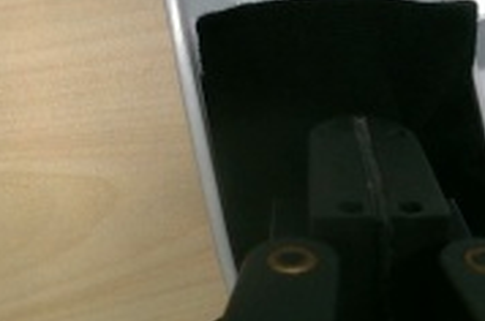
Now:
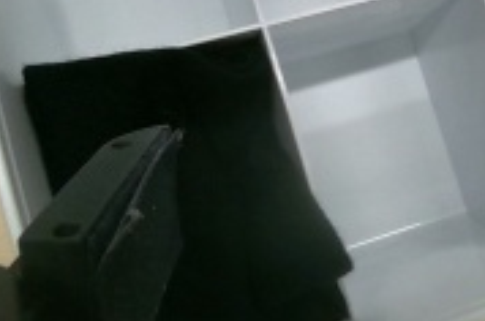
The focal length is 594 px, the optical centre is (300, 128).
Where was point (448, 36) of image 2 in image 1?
out of view
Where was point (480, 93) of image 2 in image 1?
out of view
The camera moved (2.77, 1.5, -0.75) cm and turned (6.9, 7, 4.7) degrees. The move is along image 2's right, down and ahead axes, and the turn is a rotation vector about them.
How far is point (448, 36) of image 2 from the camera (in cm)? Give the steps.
Match in image 1: out of view, so can't triangulate
Estimated depth ≈ 18.5 cm
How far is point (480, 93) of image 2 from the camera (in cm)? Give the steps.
Match in image 1: out of view, so can't triangulate
Estimated depth ≈ 17.6 cm
